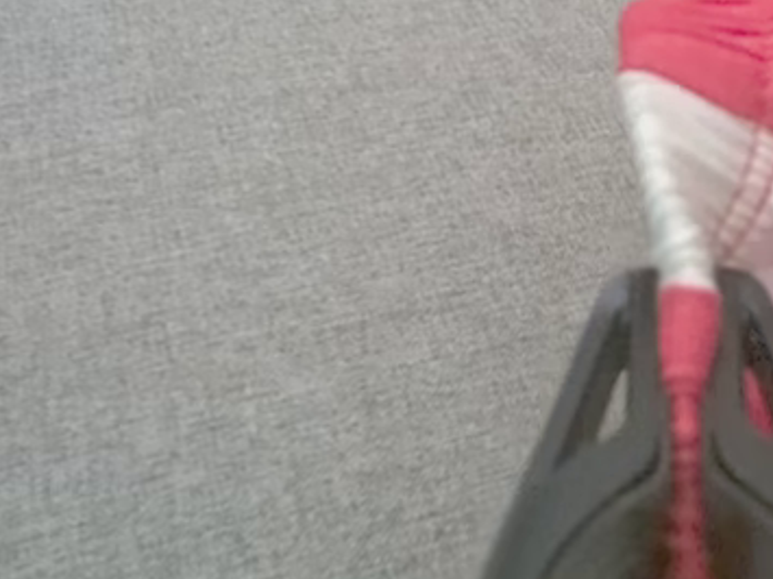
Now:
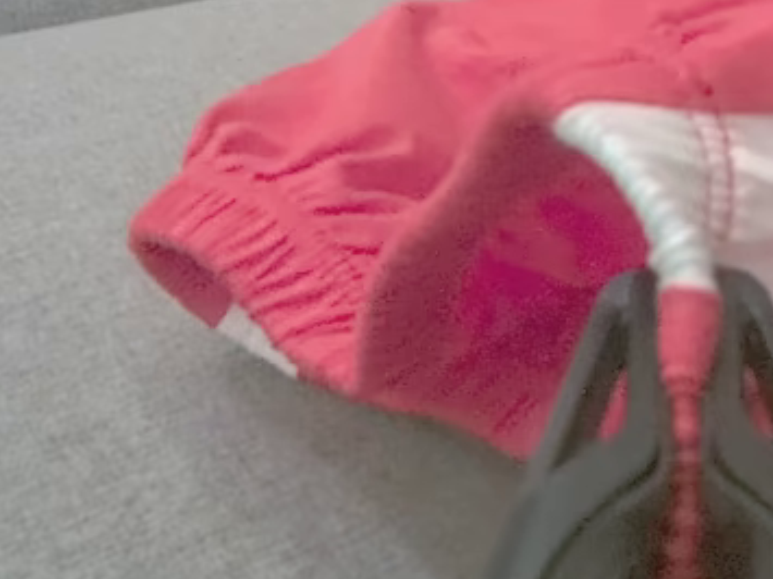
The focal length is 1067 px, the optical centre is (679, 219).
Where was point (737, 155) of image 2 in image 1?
moved
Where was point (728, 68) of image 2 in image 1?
moved
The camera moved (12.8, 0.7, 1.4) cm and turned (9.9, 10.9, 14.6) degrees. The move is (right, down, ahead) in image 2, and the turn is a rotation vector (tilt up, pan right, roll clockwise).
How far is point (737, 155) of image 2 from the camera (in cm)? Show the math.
Same point in image 1: it moved, so can't triangulate
Estimated depth: about 10.2 cm
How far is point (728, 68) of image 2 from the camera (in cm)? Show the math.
Same point in image 1: it moved, so can't triangulate
Estimated depth: about 10.5 cm
